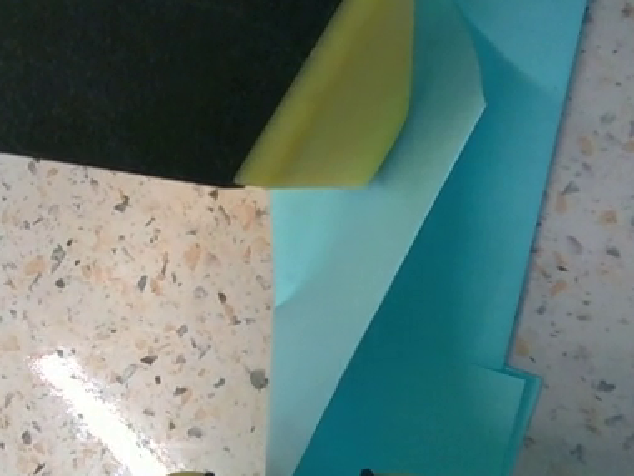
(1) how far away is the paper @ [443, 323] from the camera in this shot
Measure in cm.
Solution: About 11.6 cm.
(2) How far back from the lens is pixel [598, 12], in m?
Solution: About 0.119 m.
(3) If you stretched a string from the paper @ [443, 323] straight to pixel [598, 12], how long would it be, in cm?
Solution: About 6.2 cm.
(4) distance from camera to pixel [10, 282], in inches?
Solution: About 5.4 in.
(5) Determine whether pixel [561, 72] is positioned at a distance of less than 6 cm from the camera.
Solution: No.
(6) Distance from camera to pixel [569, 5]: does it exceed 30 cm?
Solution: No.
